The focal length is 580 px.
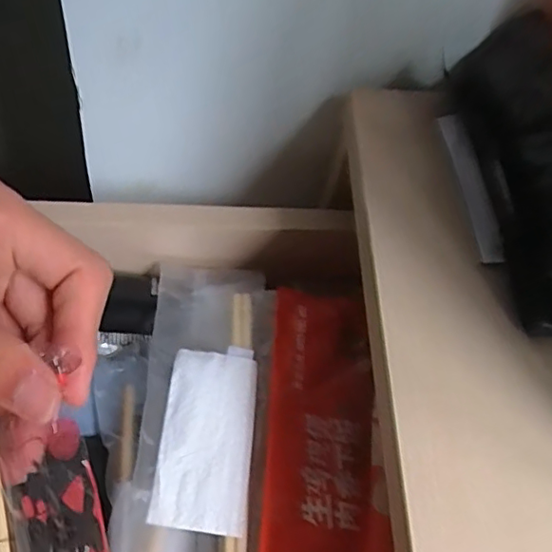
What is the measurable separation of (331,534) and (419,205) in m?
0.156

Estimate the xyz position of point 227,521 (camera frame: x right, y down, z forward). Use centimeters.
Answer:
(-2.2, 11.4, 25.3)

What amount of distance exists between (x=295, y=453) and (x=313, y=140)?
17.5 cm

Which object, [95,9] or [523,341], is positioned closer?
[523,341]

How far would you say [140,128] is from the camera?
360mm

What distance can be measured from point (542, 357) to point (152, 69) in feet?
0.797

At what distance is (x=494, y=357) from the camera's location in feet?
0.792

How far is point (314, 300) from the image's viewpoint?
13.24 inches

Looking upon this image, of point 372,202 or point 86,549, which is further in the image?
point 372,202

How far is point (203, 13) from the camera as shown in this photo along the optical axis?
318 millimetres

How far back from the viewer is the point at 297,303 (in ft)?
1.093

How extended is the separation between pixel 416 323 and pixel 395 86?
0.143 metres

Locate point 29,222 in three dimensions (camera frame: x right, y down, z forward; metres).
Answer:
(-0.078, -0.017, 0.180)

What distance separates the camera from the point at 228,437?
276 mm

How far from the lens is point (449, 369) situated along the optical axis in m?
0.235

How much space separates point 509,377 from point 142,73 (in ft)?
0.797

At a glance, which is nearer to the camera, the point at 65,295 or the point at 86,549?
the point at 86,549

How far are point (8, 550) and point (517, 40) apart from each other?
1.014 feet

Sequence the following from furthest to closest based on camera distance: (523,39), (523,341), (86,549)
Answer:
(523,39), (523,341), (86,549)

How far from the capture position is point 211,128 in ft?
1.211

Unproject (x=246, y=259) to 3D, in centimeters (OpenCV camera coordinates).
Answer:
(-1.9, -0.8, 34.4)

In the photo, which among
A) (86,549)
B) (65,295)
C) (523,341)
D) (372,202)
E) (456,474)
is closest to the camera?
(86,549)

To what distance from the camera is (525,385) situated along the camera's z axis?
236 millimetres
